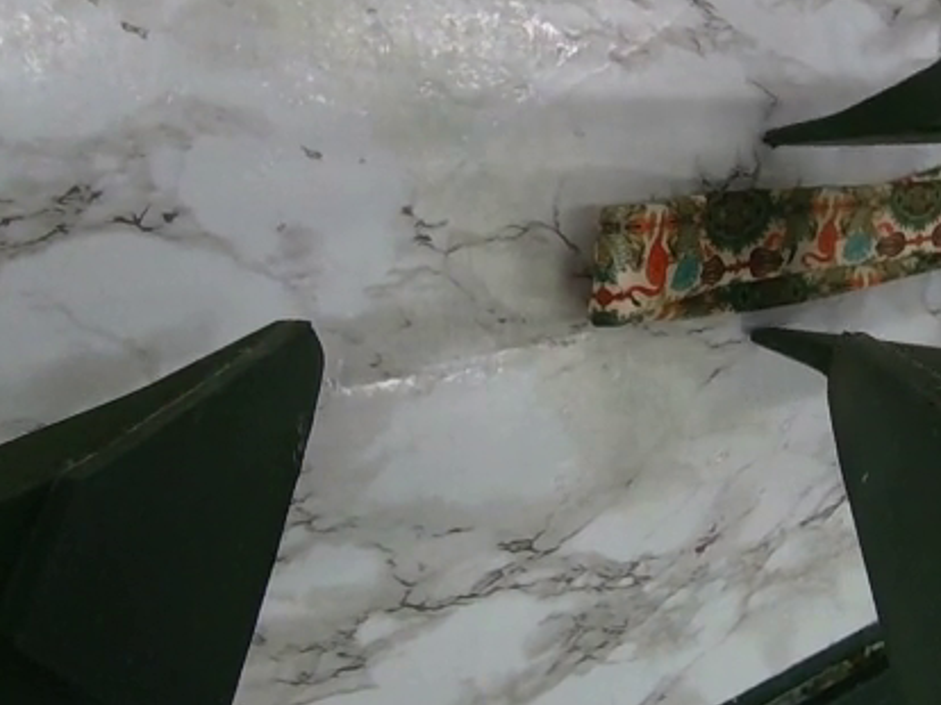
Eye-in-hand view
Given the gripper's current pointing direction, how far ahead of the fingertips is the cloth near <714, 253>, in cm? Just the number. 11.9
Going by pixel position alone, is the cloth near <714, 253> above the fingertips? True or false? true
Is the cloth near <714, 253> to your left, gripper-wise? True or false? false
